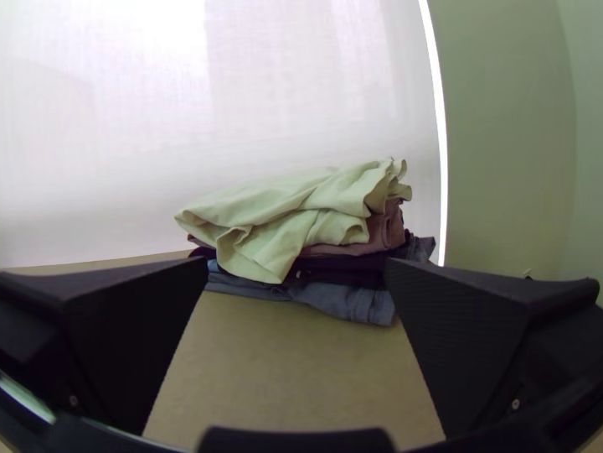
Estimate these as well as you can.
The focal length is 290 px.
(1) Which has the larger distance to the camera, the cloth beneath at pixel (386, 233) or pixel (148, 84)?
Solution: I think pixel (148, 84).
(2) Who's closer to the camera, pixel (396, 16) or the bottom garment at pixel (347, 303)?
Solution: I'd say the bottom garment at pixel (347, 303).
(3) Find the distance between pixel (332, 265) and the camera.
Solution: 32.0 cm or so.
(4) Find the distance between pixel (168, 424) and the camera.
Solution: It's roughly 18.0 cm from the lens.
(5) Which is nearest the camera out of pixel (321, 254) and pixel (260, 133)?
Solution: It's pixel (321, 254).
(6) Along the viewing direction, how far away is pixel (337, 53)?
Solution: Estimated at 55.4 cm.
